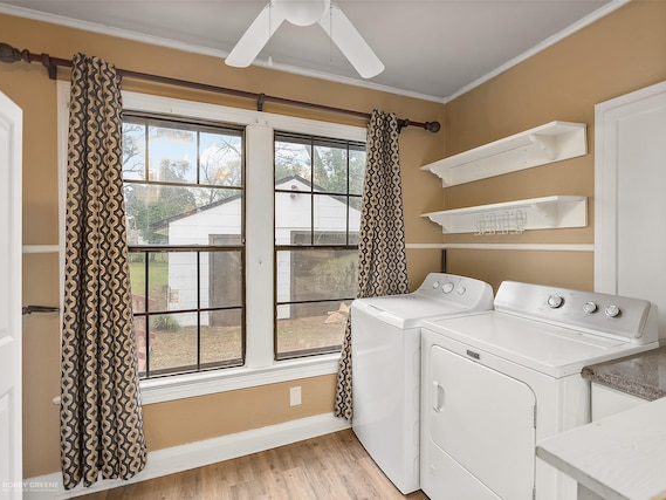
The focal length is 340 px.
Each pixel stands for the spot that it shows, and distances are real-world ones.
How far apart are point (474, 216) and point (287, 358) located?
1712 millimetres

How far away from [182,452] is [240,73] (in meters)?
2.40

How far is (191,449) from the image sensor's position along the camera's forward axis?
84.3 inches

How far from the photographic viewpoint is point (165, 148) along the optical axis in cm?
215

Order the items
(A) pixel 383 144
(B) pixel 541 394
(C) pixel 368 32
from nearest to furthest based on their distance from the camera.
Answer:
(B) pixel 541 394 < (C) pixel 368 32 < (A) pixel 383 144

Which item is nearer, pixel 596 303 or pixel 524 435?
pixel 524 435

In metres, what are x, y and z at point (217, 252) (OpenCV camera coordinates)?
(-0.75, 0.02, 2.27)

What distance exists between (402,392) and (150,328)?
1538mm

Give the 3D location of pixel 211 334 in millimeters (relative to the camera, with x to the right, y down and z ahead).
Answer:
(-786, 549, 2269)

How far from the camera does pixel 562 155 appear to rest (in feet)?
6.23

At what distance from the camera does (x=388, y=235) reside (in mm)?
2503

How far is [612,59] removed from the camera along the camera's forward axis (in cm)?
167

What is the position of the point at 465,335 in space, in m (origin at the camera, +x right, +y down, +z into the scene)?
(0.60, 0.39, 1.53)

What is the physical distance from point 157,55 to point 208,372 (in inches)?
76.8

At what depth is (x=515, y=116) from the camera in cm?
221

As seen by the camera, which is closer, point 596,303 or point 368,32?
point 596,303

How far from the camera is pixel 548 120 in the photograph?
1.99m

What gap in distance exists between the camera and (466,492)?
1509 mm

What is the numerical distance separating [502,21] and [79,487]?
342 cm

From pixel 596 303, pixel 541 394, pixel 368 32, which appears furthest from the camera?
pixel 368 32

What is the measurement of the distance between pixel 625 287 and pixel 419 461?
139cm

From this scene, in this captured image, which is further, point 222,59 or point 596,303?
point 222,59

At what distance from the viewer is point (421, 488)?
1825 millimetres
